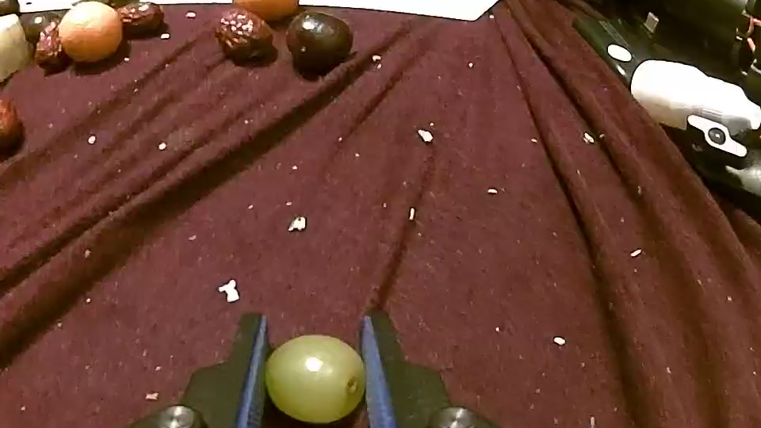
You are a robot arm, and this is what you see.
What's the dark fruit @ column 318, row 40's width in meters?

roughly 0.028 meters

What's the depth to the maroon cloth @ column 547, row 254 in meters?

roughly 0.139 meters

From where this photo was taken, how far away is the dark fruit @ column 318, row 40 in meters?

roughly 0.194 meters

